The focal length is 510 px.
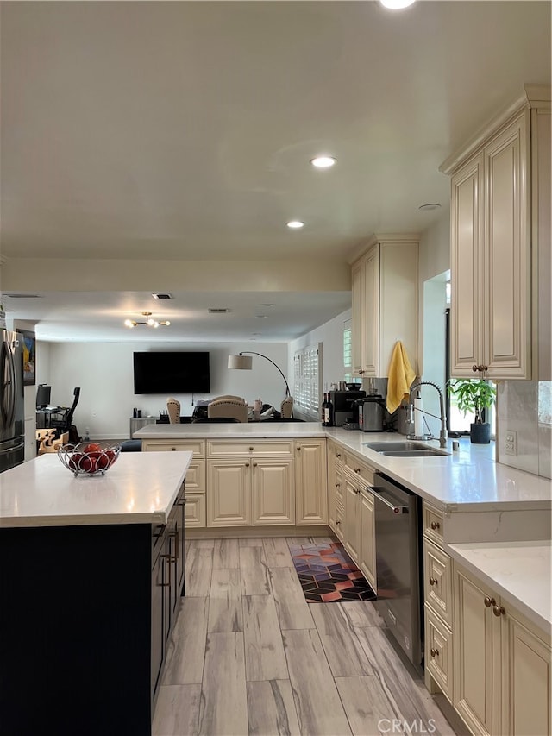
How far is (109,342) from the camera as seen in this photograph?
38.6 feet

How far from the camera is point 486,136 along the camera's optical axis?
82.7 inches

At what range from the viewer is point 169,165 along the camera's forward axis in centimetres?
246

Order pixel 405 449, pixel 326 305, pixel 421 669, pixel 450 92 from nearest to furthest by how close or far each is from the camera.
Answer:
pixel 450 92
pixel 421 669
pixel 405 449
pixel 326 305

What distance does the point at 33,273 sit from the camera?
4.43m

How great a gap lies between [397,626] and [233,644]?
32.9 inches

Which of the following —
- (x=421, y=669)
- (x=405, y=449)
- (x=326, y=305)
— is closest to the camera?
(x=421, y=669)

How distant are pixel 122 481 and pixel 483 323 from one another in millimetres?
1714

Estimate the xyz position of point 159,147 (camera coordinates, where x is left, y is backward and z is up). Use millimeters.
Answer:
(514, -2270, 979)

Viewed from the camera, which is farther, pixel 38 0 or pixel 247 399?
pixel 247 399

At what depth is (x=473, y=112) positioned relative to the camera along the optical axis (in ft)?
6.61

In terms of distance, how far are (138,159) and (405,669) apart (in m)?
2.68

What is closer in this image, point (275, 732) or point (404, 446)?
point (275, 732)

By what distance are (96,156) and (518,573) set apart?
238cm

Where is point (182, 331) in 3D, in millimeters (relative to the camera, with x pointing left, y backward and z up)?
(1603, -8773, 621)

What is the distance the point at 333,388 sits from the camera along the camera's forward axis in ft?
23.1

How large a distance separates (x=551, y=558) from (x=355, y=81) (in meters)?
1.74

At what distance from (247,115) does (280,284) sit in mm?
2588

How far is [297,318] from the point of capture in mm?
7004

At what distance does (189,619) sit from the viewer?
114 inches

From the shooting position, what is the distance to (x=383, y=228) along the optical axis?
3621 millimetres

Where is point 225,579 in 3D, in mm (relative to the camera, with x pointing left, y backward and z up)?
(342, -3473, -1433)

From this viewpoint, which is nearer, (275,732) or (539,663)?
(539,663)
